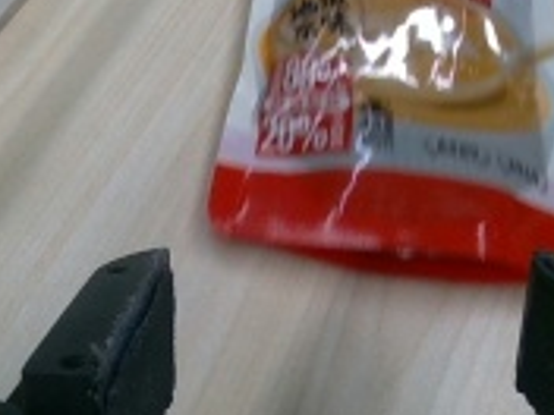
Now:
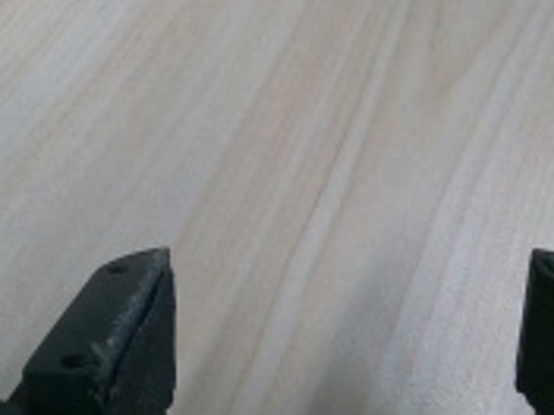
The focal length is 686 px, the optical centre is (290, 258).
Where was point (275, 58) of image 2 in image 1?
[211, 356]
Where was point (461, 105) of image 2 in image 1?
[410, 390]
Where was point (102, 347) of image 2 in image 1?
on the gripper
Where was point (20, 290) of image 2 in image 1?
out of view
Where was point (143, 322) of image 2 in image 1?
on the gripper
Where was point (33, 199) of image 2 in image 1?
out of view
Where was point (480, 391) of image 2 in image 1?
out of view
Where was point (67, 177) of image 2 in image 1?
out of view
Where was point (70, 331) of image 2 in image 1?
on the gripper
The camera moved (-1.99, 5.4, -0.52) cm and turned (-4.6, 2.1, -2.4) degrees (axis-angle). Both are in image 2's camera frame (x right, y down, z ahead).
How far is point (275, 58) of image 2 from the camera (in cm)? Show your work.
In image 1: (211, 356)
Lens distortion: small
With the camera's turn undone = (211, 356) rotated by (4.6, -2.1, 2.4) degrees = (183, 297)
Disparity in y = 297 - 58 = 239 px
Pixels from centre = 297 - 258 = 39 px
Depth = (focal length × move down - pixels from centre × move ahead) / disparity = (686 × 5.4 - 39 × (-0.52)) / 239 = (3704.4 - (-20.28)) / 239 = 3724.68 / 239 = 15.6 cm
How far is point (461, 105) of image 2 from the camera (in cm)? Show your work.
In image 1: (410, 390)
Lens distortion: small
With the camera's turn undone = (410, 390) rotated by (4.6, -2.1, 2.4) degrees = (379, 337)
Disparity in y = 337 - 105 = 232 px
Pixels from centre = 337 - 258 = 79 px
Depth = (focal length × move down - pixels from centre × move ahead) / disparity = (686 × 5.4 - 79 × (-0.52)) / 232 = (3704.4 - (-41.08)) / 232 = 3745.48 / 232 = 16.1 cm
